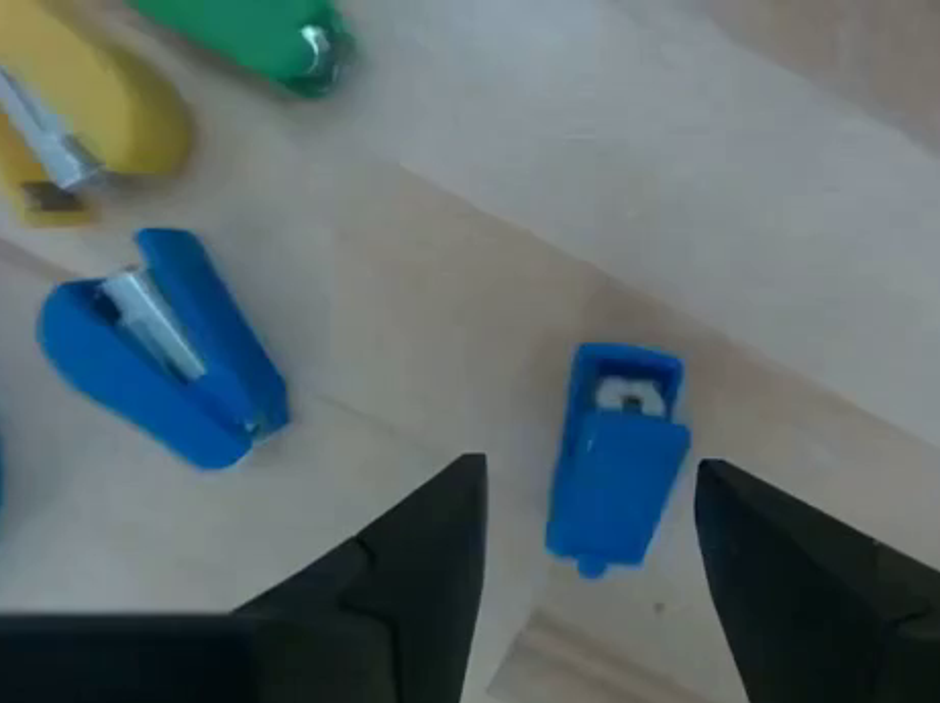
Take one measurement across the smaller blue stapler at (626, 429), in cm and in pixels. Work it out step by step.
Actual size: about 3.8 cm
Opposite edges: (603, 574), (640, 347)
Size in the image = sqrt((640 - 603)^2 + (574 - 347)^2) = 230 px
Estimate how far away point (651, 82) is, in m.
0.11
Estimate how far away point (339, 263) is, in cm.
11.7
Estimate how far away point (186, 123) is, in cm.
10.9
